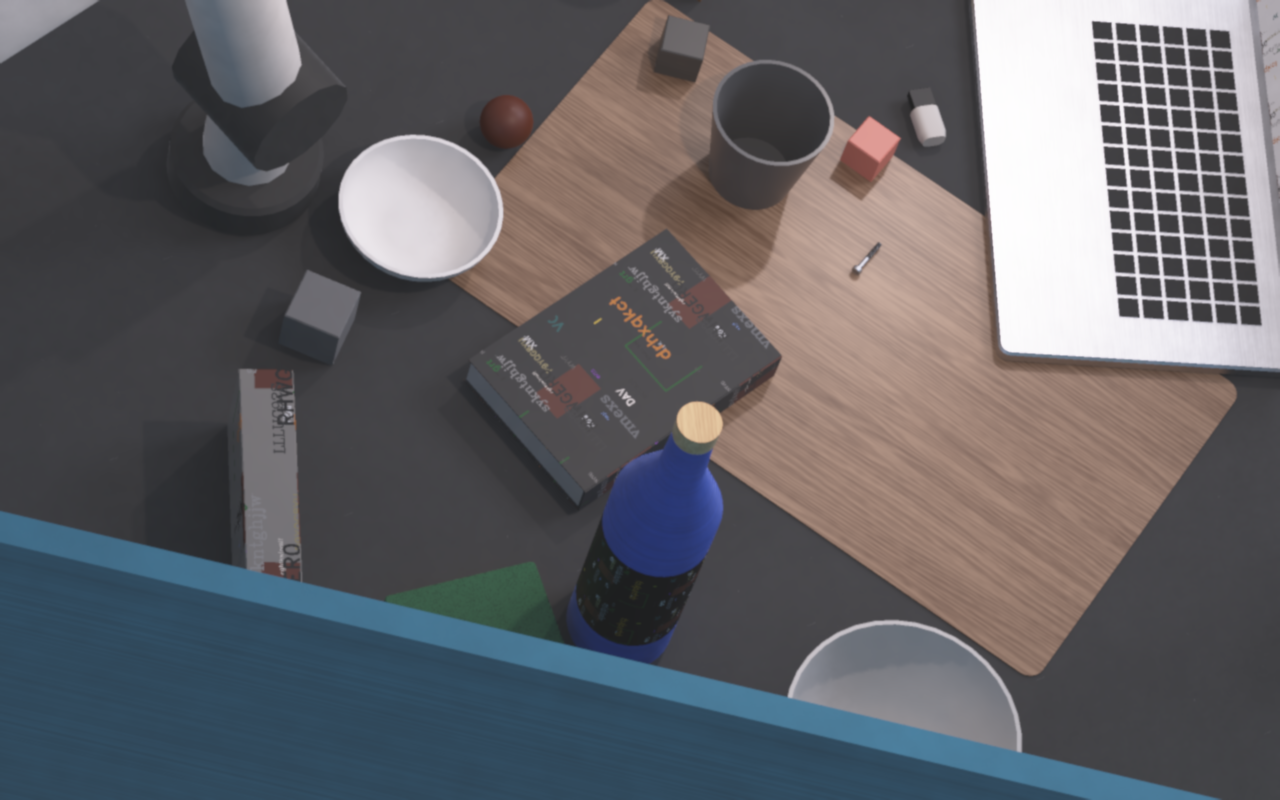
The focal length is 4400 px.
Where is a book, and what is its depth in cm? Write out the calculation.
Pixel: (620, 366)
Opposite edges: (516, 440), (726, 294)
Size in the image = √((726 - 516)² + (440 - 294)²) = 256 px
True size ≈ 19.4 cm
Distance = focal length · true size / size in the image = 4400 · 19.4 / 256 = 333.4 cm
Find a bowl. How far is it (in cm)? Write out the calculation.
Pixel: (420, 208)
Opposite edges: (339, 208), (502, 208)
Size in the image = 502 - 339 = 163 px
True size ≈ 11.9 cm
Distance = focal length · true size / size in the image = 4400 · 11.9 / 163 = 321.2 cm
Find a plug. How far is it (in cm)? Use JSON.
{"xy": [926, 117], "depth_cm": 334.1}
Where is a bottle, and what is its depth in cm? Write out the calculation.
Pixel: (650, 544)
Opposite edges: (604, 511), (708, 550)
Size in the image = √((708 - 604)² + (550 - 511)²) = 111 px
True size ≈ 7.4 cm
Distance = focal length · true size / size in the image = 4400 · 7.4 / 111 = 293.3 cm
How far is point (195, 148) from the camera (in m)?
3.192
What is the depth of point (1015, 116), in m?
3.360
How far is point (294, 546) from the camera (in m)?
2.999
